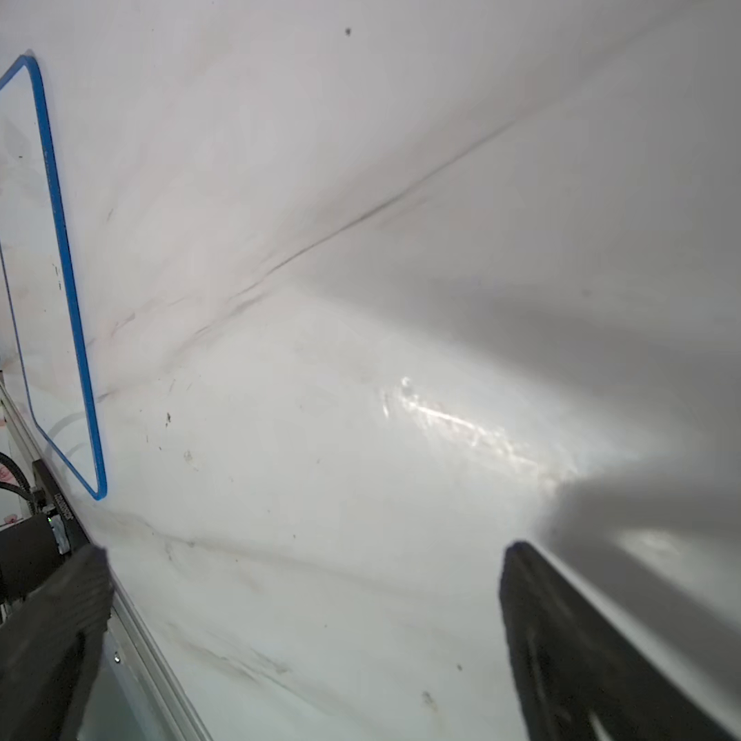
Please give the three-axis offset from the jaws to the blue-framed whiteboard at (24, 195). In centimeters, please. left: 22.5, up: 0.7, forward: 30.7
